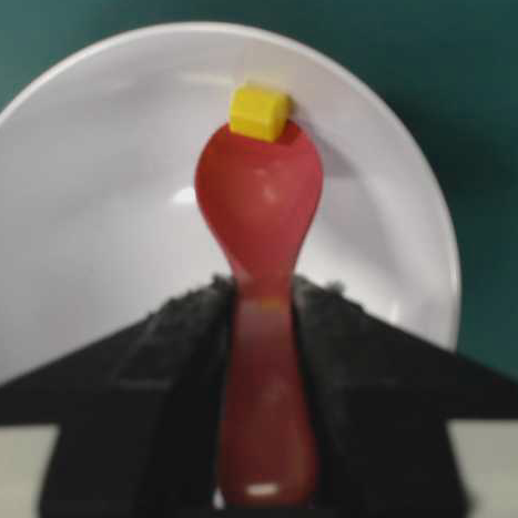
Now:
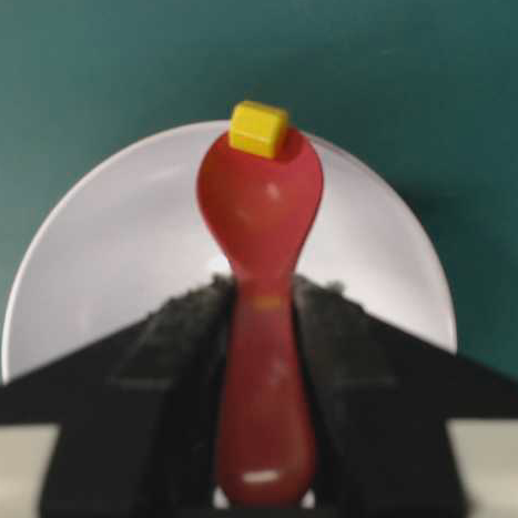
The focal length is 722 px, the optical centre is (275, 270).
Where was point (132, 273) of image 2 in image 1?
[87, 207]
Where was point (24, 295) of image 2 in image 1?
out of view
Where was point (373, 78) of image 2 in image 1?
out of view
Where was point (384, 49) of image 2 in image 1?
out of view
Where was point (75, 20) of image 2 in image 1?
out of view
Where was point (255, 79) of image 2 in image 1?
out of view
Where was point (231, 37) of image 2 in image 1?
out of view
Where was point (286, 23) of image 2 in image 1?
out of view
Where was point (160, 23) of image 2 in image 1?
out of view
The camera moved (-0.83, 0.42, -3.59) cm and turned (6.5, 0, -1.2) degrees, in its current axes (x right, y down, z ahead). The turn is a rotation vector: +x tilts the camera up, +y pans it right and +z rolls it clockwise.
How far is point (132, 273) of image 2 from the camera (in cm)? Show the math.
Match in image 1: (87, 207)
Lens distortion: small
With the camera's turn undone = (87, 207) rotated by (-6.5, 0, 1.2) degrees = (88, 285)
Parallax in x = 88 - 132 = -44 px
Pixels from centre = 88 - 275 = -187 px
Depth = (focal length × move right - pixels from centre × move ahead) / parallax = (722 × (-0.83) - (-187) × (-3.59)) / (-44) = (-599.26 - 671.33) / (-44) = -1270.59 / (-44) = 28.9 cm
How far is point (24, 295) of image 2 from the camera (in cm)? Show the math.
Match in image 1: out of view, so can't triangulate
Estimated depth ≈ 25.7 cm
